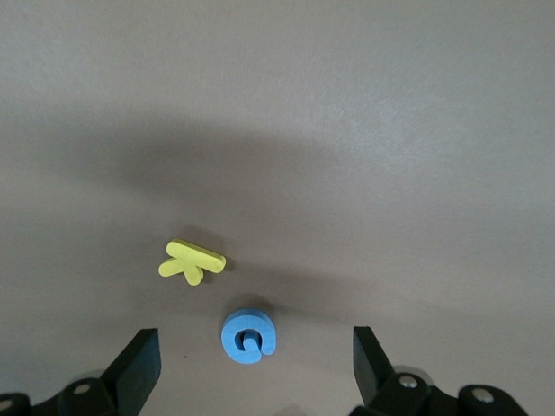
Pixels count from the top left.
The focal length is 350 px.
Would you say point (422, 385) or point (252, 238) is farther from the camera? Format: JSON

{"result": "point (252, 238)"}

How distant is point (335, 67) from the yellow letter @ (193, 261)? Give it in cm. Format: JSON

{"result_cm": 12.9}

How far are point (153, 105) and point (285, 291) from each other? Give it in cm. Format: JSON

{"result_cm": 12.7}

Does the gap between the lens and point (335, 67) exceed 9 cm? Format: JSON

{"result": true}

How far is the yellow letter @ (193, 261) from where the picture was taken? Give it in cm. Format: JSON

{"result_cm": 19.5}

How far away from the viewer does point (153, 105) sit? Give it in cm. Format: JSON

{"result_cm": 18.5}

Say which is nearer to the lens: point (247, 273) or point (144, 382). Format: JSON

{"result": "point (144, 382)"}

